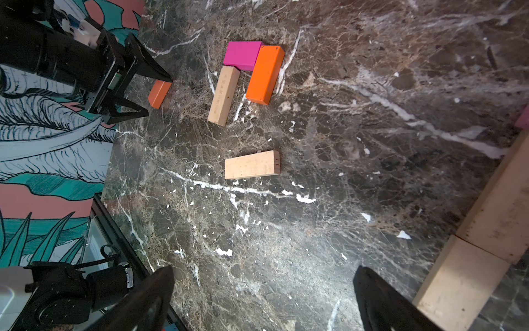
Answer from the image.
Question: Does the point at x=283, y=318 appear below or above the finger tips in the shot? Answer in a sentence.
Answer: The point at x=283, y=318 appears below the finger tips in the shot.

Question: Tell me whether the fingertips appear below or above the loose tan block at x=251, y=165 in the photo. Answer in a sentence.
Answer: The fingertips appear below the loose tan block at x=251, y=165 in the photo.

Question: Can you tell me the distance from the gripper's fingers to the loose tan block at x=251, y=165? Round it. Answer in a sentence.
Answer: It's 14 cm.

